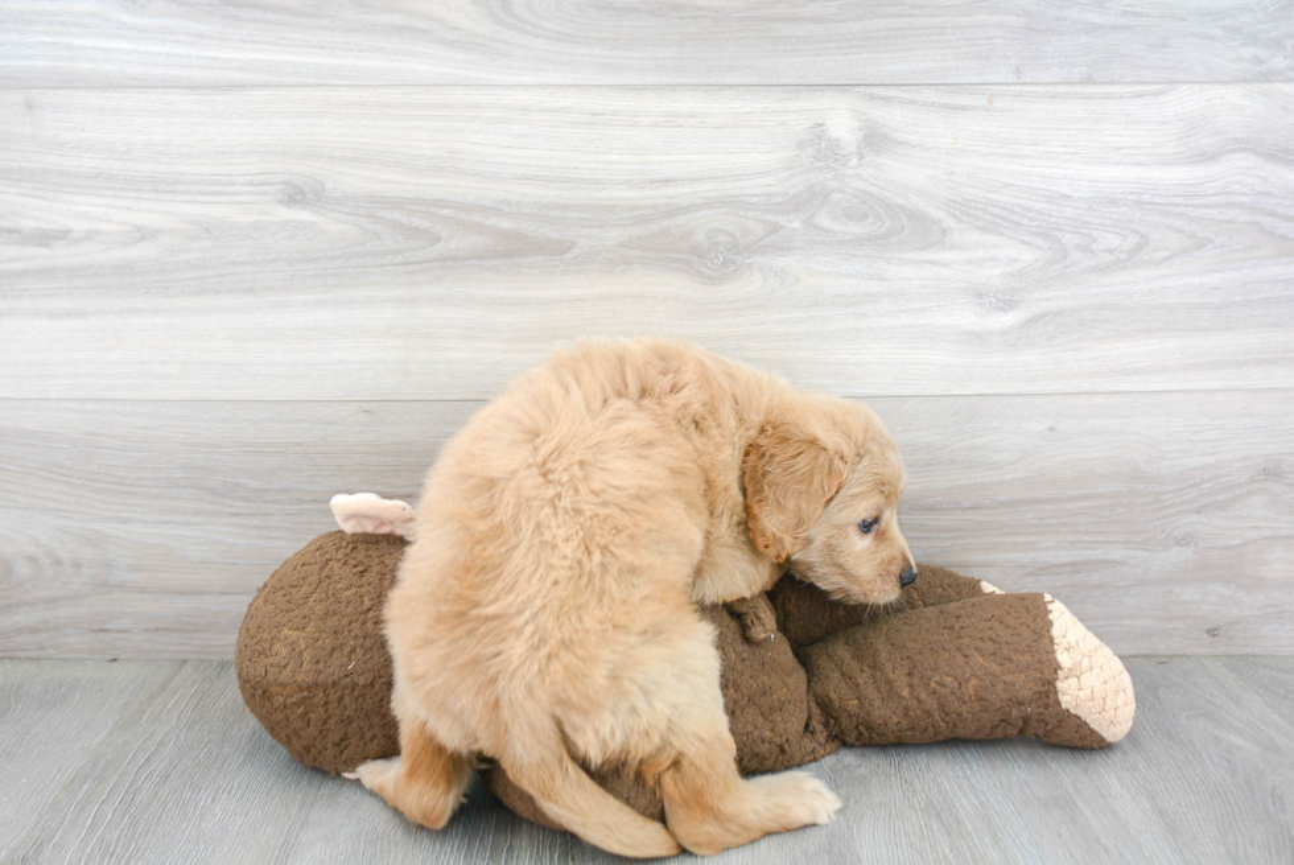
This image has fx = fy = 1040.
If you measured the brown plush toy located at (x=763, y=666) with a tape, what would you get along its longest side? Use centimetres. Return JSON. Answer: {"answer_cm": 50.0}
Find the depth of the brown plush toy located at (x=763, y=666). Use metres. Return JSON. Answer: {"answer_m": 0.578}
